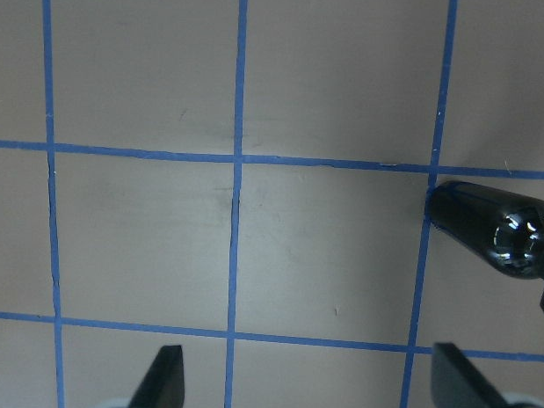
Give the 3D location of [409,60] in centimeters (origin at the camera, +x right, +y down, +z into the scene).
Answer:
(16.1, -16.9, 47.6)

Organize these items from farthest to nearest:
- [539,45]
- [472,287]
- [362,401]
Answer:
1. [362,401]
2. [472,287]
3. [539,45]

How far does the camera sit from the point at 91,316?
0.558 metres

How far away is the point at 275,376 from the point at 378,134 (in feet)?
1.151

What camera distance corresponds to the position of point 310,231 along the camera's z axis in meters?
0.519

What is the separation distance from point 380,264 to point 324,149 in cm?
16.4

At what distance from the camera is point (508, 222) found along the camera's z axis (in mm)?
346

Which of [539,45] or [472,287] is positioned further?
[472,287]

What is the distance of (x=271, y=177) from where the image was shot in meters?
0.510

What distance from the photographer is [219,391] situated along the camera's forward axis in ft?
1.857

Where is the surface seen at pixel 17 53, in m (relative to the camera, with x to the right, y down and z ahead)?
(-0.315, -0.186, 0.502)

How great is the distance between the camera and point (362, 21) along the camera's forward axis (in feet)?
1.547

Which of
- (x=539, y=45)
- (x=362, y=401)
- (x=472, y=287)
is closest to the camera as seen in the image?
(x=539, y=45)

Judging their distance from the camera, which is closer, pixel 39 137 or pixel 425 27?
pixel 425 27

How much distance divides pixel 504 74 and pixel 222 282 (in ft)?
1.401

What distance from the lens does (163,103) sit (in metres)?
0.502

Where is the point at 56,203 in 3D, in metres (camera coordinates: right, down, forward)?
(-0.282, -0.001, 0.533)

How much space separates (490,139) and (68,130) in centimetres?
52.1

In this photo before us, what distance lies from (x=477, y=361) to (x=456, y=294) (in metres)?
0.100

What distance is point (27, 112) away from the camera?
51.5cm

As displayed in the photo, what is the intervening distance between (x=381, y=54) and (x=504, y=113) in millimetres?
161

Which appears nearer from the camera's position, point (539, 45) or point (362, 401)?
point (539, 45)

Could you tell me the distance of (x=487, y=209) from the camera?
37.8cm
